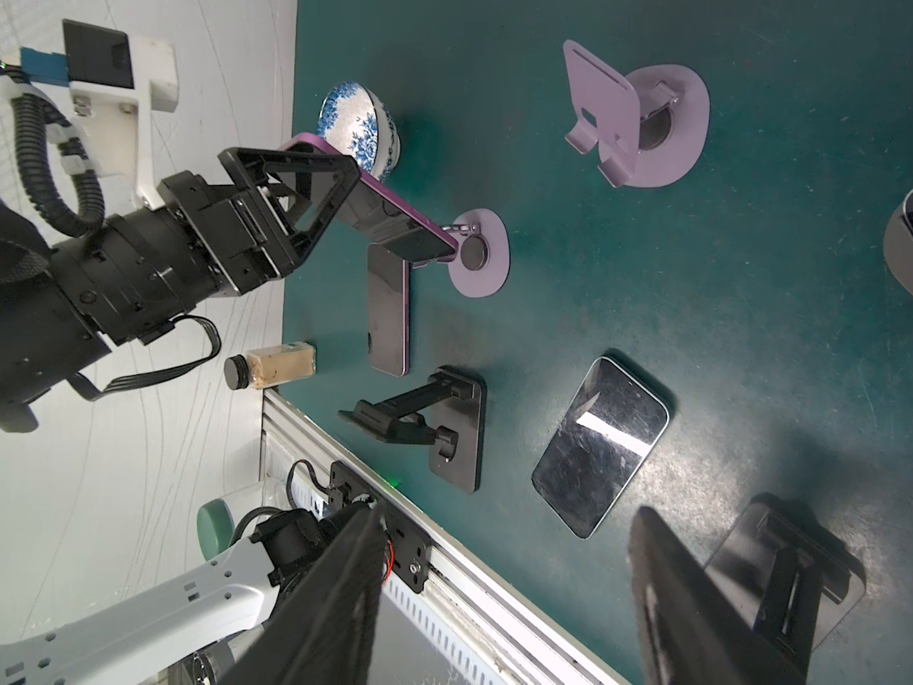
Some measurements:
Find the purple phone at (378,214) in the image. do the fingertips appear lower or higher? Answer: Lower.
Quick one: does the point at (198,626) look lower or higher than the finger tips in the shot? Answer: Lower.
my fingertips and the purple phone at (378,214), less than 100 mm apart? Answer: Nope.
